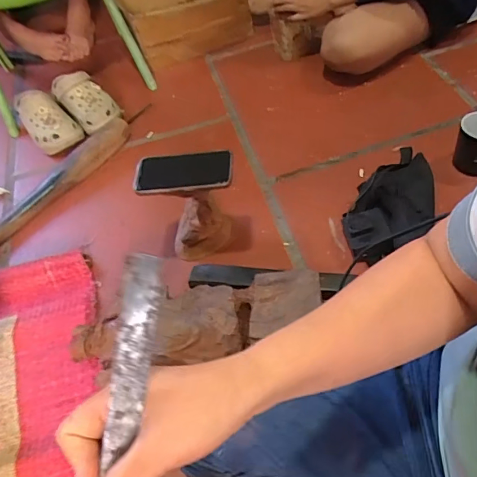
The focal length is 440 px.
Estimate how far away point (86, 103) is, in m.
0.999
